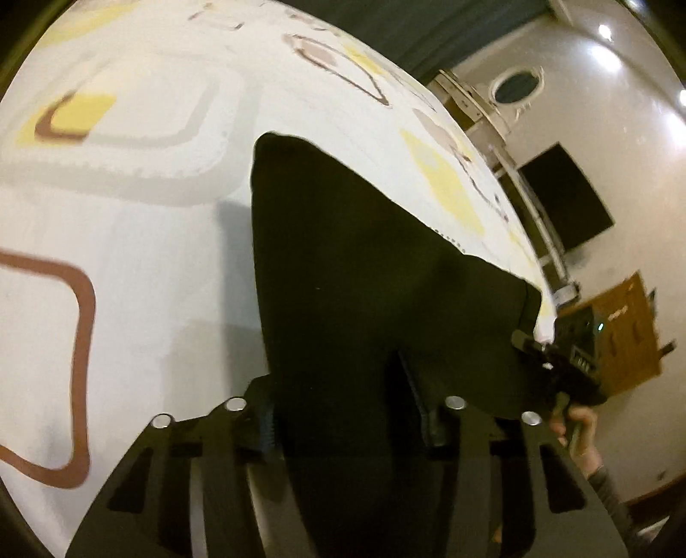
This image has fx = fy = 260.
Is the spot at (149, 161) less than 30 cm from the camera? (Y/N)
Y.
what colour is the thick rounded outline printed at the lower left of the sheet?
It's reddish brown.
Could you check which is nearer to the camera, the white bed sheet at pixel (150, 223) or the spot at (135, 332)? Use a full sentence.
Comparing the white bed sheet at pixel (150, 223) and the spot at (135, 332), the smaller distance from the camera belongs to the spot at (135, 332).
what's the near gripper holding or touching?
a piece of black fabric
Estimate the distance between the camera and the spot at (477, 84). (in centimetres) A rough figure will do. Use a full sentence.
The spot at (477, 84) lies at roughly 203 cm from the camera.
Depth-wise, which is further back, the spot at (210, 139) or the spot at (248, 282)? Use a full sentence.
Between the spot at (210, 139) and the spot at (248, 282), the greater distance from the camera belongs to the spot at (210, 139).
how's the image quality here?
It's a bit soft and grainy with wide-angle distortion, and the dark areas lose detail.
